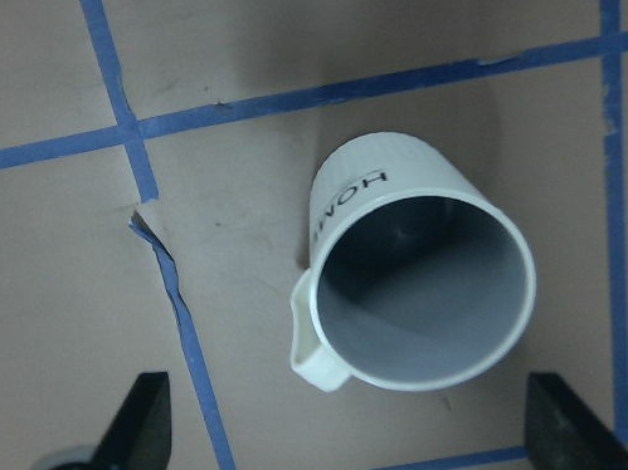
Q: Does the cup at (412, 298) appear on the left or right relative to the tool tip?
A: right
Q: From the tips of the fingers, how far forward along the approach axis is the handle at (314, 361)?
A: 8 centimeters
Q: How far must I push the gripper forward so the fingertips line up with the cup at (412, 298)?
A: 12 centimeters
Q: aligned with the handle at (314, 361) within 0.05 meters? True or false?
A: true
